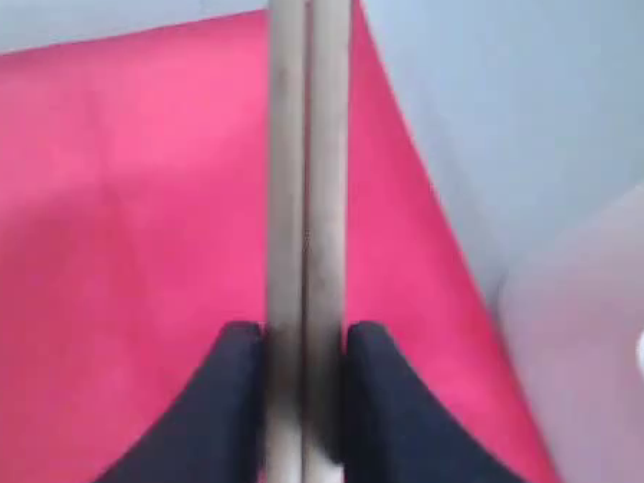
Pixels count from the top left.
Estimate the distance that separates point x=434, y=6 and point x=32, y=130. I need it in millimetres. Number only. 221
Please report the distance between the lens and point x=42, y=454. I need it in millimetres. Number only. 244
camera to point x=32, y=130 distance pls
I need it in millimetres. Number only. 266
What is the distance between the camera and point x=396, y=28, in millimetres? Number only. 364
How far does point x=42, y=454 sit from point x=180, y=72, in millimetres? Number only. 154
